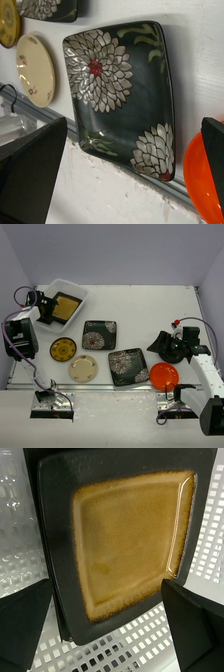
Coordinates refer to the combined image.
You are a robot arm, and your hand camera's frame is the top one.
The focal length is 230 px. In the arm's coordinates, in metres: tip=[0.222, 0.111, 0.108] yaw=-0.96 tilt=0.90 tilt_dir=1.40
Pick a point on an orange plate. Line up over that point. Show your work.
Orange plate: at (195, 178)
Where the gripper would land: (208, 88)
Offset right in the picture: about -0.002 m
Offset up in the picture: about -0.105 m
Picture right, in the arm's axes = (cos(yaw), sin(yaw)) = (cos(-0.96), sin(-0.96)) = (0.574, -0.819)
Picture up, in the arm's axes = (-sin(yaw), cos(yaw)) = (0.819, 0.574)
Move = offset right * picture right + offset up * picture up = -0.002 * (0.574, -0.819) + (-0.105) * (0.819, 0.574) = (-0.087, -0.059) m
Target = tip + move = (0.222, 0.111) + (-0.087, -0.059) = (0.135, 0.052) m
Length of the move = sqrt((-0.087)^2 + (-0.059)^2) = 0.105 m
Already lined up (within 0.02 m)? 0.105 >= 0.02, so no
